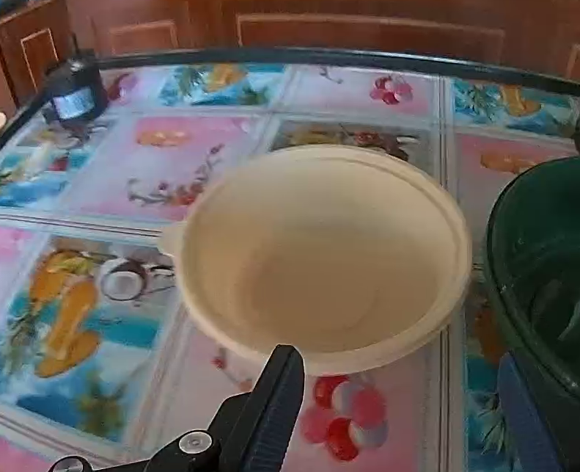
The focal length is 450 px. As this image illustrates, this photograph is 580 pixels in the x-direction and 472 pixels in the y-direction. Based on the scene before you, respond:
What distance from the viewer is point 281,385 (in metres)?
0.100

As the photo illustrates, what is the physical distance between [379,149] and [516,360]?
0.841 feet

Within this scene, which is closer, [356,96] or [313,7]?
[356,96]

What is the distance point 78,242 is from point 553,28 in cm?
108.3

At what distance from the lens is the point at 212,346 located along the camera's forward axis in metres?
0.232

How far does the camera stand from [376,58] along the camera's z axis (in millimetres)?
435

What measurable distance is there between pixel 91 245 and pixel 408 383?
225 millimetres

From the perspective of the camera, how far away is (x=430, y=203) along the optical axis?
0.224 metres

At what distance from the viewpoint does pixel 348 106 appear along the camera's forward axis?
1.241 feet

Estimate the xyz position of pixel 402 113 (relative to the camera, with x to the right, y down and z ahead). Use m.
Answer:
(0.093, -0.105, 0.367)

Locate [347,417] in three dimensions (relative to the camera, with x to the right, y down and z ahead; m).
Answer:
(0.024, 0.084, 0.197)

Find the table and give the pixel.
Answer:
(34, 470)

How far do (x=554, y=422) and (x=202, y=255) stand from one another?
184 millimetres

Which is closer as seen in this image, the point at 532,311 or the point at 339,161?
the point at 532,311

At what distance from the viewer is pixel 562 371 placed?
135 millimetres

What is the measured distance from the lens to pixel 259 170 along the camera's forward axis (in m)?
0.254

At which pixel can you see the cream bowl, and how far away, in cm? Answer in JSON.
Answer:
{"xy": [325, 255], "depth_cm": 26.2}

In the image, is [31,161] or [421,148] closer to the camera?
[421,148]

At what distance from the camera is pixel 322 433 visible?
0.193 m
